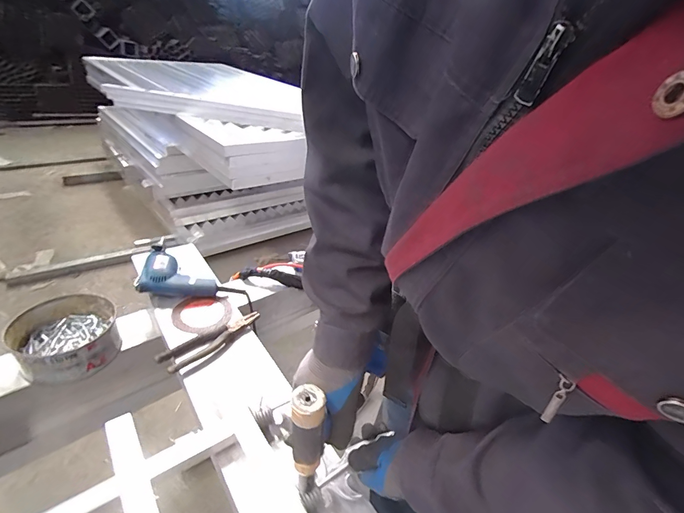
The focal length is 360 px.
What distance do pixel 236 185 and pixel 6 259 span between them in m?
1.536

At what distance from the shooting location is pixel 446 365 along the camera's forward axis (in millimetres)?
383

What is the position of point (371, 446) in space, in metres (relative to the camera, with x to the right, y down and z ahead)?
(0.039, 0.253, 0.480)

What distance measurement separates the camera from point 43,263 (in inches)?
74.90

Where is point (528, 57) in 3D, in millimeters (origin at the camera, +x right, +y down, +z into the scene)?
(83, -89, 161)

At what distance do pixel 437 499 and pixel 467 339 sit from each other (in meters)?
0.242

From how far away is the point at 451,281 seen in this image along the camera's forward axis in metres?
0.220

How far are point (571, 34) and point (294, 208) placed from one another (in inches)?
91.75

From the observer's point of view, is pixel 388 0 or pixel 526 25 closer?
pixel 526 25

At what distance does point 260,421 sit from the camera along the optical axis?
1.773 ft

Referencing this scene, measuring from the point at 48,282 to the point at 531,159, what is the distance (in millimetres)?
2243

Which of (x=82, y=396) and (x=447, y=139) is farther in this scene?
(x=82, y=396)

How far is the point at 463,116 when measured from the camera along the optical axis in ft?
0.627

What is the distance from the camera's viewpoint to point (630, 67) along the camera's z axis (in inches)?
5.08

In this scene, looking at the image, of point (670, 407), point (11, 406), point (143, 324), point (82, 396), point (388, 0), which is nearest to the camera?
point (670, 407)

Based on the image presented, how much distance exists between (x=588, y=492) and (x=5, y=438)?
33.60 inches

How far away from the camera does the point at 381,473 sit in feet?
1.490

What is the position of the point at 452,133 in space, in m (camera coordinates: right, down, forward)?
(0.061, -0.068, 0.199)

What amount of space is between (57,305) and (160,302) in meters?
0.184

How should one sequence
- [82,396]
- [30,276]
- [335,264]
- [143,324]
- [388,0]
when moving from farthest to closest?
[30,276], [143,324], [82,396], [335,264], [388,0]

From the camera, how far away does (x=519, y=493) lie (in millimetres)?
318

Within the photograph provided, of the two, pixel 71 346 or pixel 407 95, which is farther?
pixel 71 346

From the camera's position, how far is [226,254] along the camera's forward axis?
2.006 m
